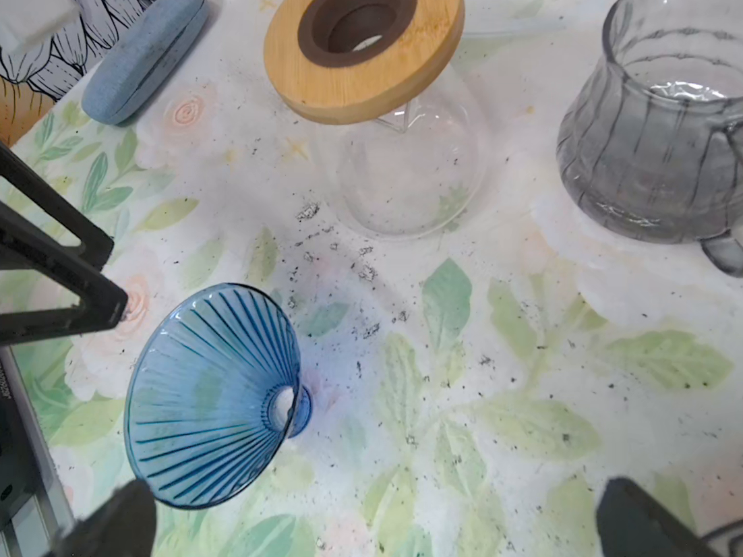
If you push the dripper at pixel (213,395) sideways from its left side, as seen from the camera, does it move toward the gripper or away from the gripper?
toward the gripper
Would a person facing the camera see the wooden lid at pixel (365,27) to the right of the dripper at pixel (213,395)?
no
